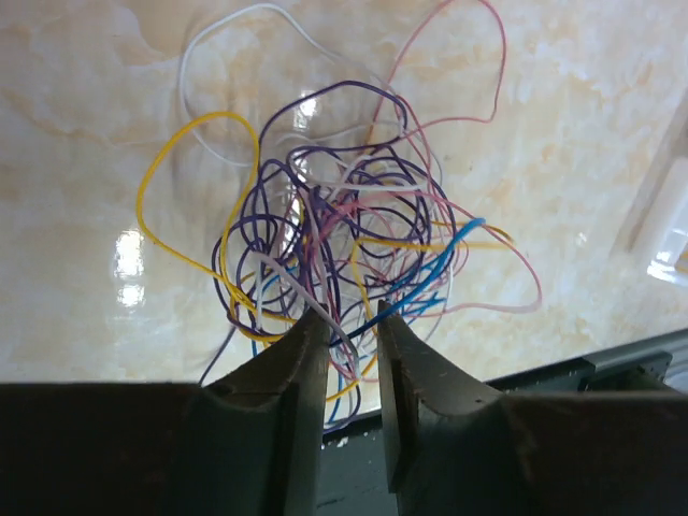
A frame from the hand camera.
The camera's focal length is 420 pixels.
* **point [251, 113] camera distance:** 7.9 inches
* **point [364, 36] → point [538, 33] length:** 5.0 inches
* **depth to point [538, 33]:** 10.4 inches
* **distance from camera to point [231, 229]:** 8.5 inches
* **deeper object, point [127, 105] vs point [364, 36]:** Point [364, 36]
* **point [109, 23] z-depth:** 6.4 inches
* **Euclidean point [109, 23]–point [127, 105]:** 1.2 inches
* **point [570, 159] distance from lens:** 12.8 inches
